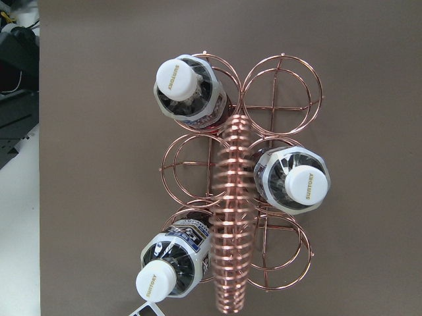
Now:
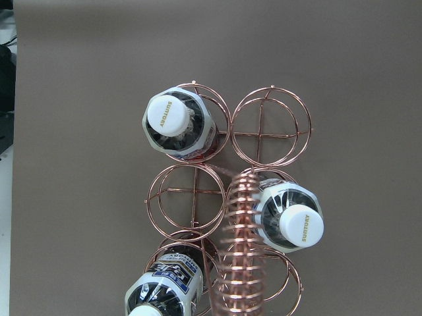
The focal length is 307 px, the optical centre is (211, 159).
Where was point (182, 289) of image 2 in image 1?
[194, 248]
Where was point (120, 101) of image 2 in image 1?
[136, 77]
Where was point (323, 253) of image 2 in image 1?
[336, 224]
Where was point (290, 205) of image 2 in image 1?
[296, 166]
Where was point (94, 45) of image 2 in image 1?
[111, 23]
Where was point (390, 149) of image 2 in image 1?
[406, 120]
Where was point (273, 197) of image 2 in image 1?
[280, 160]
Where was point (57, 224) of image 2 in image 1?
[80, 196]
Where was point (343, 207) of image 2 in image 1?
[358, 179]
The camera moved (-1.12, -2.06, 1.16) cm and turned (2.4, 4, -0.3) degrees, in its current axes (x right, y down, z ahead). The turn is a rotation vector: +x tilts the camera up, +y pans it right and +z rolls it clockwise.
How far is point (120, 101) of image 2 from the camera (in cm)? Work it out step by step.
Match in image 1: (136, 77)
Lens distortion: small
With the camera's turn undone = (136, 77) rotated by (-2.4, -4, 0.3) degrees = (114, 89)
Disparity in y = 89 - 101 = -12 px
Pixels from centre = 89 - 159 = -70 px
Depth = (focal length * move down - pixels from centre * move ahead) / disparity = (307 * (-2.06) - (-70) * 1.16) / (-12) = (-632.42 - (-81.2)) / (-12) = -551.22 / (-12) = 45.9 cm
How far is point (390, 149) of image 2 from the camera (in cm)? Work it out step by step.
Match in image 1: (406, 120)
Lens distortion: small
With the camera's turn undone = (406, 120) rotated by (-2.4, -4, 0.3) degrees = (377, 135)
Disparity in y = 135 - 149 = -14 px
Pixels from centre = 135 - 159 = -24 px
Depth = (focal length * move down - pixels from centre * move ahead) / disparity = (307 * (-2.06) - (-24) * 1.16) / (-14) = (-632.42 - (-27.84)) / (-14) = -604.58 / (-14) = 43.2 cm
